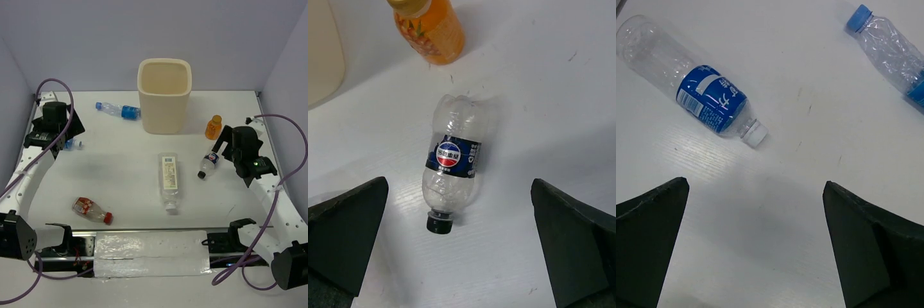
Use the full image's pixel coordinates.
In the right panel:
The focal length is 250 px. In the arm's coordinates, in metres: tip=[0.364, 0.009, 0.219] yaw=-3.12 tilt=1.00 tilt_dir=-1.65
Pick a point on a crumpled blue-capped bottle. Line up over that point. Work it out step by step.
Crumpled blue-capped bottle: at (909, 61)
Going straight down, the gripper lands at: (739, 184)
Offset right in the picture: about 0.241 m
Offset up in the picture: about 0.178 m
Picture right, in the arm's axes = (cos(yaw), sin(yaw)) = (cos(-3.12), sin(-3.12)) = (-1.000, -0.022)
Picture up, in the arm's axes = (-sin(yaw), cos(yaw)) = (0.022, -1.000)
Move = offset right * picture right + offset up * picture up = 0.241 * (-1.000, -0.022) + 0.178 * (0.022, -1.000) = (-0.237, -0.183) m
Target = tip + move = (0.364, 0.009) + (-0.237, -0.183) = (0.127, -0.174) m
Distance to move = sqrt((-0.237)^2 + (-0.183)^2) = 0.299 m
Lined up to begin with (within 0.02 m)? 0.299 >= 0.02, so no
